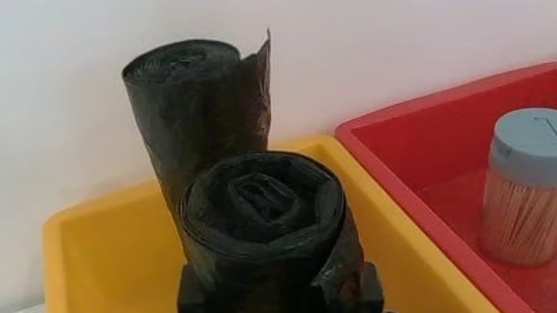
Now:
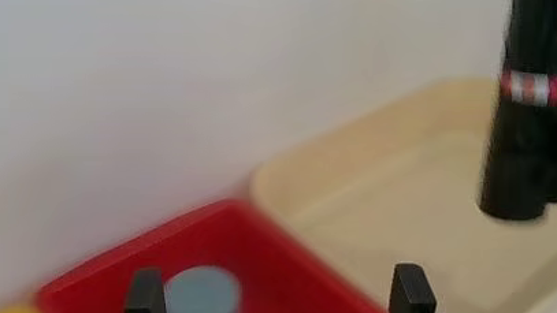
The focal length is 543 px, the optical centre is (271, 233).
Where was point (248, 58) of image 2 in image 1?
out of view
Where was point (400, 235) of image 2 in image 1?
out of view
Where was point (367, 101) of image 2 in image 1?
out of view
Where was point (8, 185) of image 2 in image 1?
out of view
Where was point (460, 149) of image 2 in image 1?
out of view
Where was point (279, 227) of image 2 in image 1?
out of view
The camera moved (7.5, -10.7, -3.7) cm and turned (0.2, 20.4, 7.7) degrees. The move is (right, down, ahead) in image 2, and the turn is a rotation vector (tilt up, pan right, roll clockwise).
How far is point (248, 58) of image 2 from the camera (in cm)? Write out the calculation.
Match in image 1: out of view, so can't triangulate
Depth ~ 41.7 cm
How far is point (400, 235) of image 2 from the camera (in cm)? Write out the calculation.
Match in image 1: out of view, so can't triangulate
Depth ~ 52.9 cm
